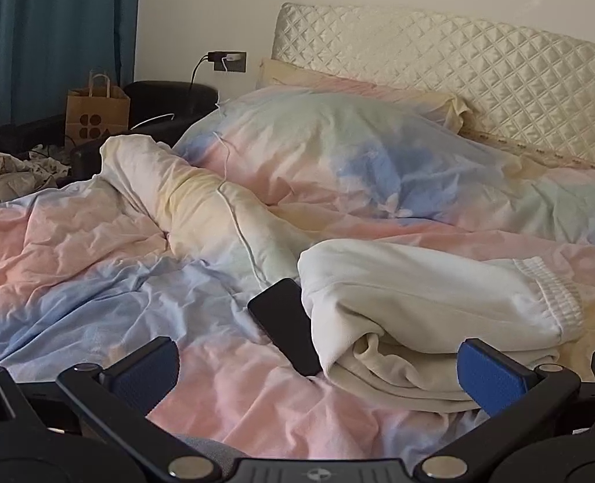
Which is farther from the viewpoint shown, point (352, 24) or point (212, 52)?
point (212, 52)

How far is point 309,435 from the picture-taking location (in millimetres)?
393

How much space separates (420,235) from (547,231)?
292 mm

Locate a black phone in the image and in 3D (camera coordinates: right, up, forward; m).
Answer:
[287,323], at (-0.014, -0.103, 0.546)

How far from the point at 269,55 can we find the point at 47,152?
1006 millimetres

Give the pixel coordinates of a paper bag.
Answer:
(97, 111)

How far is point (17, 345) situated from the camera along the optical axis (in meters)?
0.467

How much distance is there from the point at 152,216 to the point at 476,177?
2.216 ft

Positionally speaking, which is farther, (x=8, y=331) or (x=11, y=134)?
(x=11, y=134)

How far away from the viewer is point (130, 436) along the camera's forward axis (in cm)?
7.0

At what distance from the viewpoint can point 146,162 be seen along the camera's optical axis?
898 mm

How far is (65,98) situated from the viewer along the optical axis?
1734mm

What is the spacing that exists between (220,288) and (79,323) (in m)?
0.214

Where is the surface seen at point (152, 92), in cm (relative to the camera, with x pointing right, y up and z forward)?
(-64.5, 65.2, 176.4)

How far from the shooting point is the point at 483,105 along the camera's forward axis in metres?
1.089

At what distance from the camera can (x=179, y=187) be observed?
80.9 cm

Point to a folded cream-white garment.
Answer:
(432, 315)

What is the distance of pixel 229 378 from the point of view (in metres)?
0.473

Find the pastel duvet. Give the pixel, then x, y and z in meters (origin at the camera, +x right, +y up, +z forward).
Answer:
[53,274], at (-0.390, -0.053, 0.614)

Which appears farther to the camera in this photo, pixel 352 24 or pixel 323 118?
pixel 352 24

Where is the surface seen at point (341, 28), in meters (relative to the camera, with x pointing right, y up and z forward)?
(0.134, 0.679, 1.263)
